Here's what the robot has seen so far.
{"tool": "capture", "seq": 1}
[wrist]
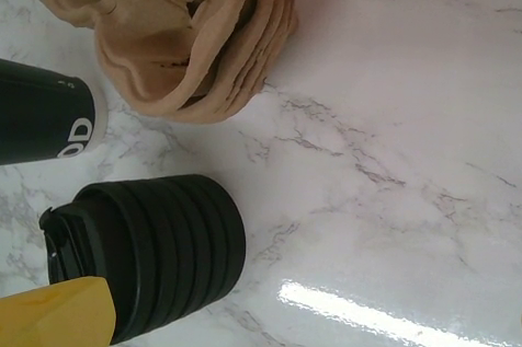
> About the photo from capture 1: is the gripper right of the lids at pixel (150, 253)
Yes.
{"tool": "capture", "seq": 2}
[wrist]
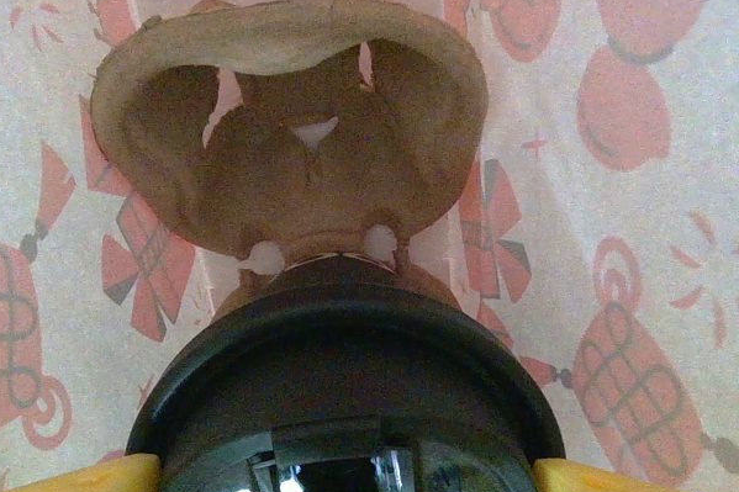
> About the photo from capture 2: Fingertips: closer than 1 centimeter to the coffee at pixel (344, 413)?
No.
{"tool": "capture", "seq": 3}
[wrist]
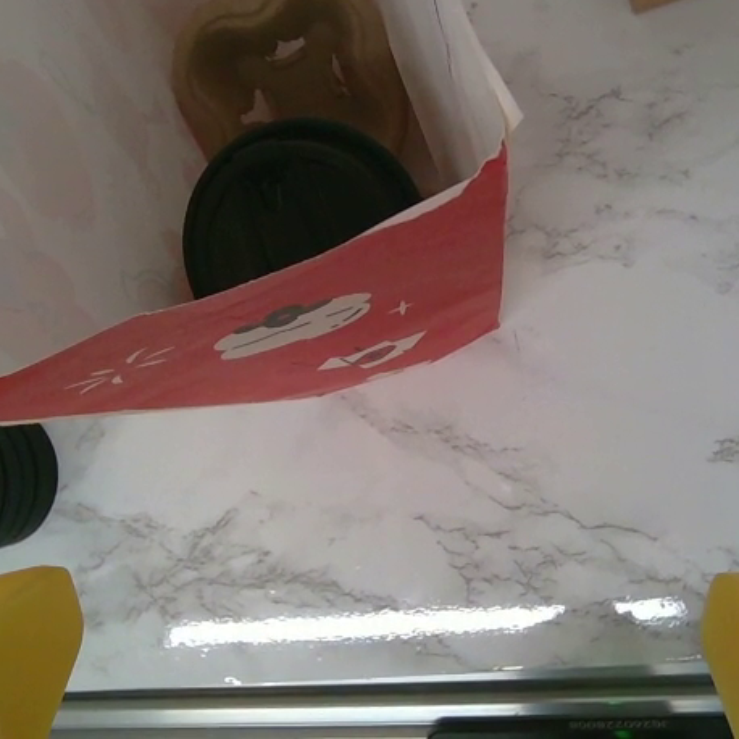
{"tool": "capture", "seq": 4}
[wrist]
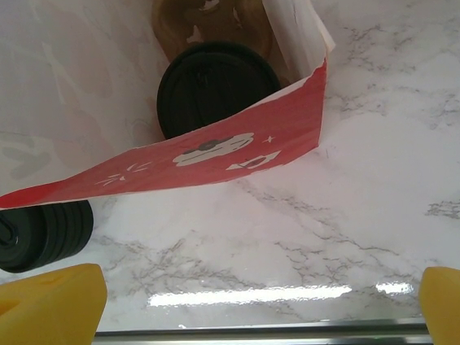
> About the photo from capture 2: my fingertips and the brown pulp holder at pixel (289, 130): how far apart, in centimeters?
Roughly 11.4 centimeters.
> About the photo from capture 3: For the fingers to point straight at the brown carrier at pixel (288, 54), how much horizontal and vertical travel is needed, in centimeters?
Left by 5.6 centimeters, then up by 7.8 centimeters.
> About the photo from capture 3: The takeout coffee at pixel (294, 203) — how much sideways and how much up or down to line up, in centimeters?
Left by 3.3 centimeters, then up by 2.9 centimeters.
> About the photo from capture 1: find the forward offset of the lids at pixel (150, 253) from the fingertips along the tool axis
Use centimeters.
Roughly 10.7 centimeters.
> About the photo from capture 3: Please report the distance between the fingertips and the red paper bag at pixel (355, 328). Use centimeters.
Roughly 9.5 centimeters.
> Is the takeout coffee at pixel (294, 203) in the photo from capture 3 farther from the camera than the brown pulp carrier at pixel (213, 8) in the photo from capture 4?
No.
